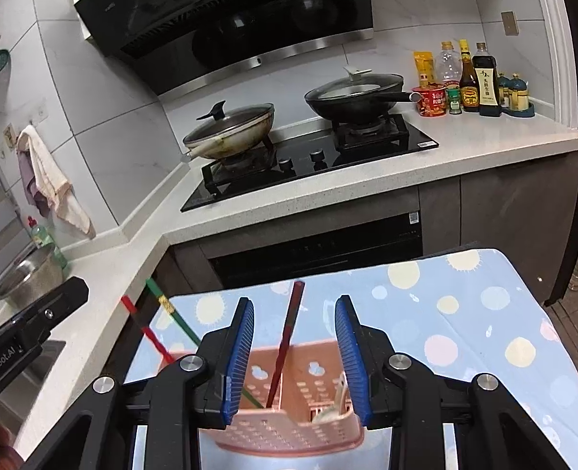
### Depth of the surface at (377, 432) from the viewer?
27.0 centimeters.

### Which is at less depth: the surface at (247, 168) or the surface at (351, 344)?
The surface at (351, 344).

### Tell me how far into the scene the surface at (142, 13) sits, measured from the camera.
63.3 centimeters.

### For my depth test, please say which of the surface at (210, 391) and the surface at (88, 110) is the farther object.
The surface at (88, 110).

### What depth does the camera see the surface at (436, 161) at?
63.3 centimeters.

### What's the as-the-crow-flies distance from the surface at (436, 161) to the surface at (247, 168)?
57.0 centimeters.

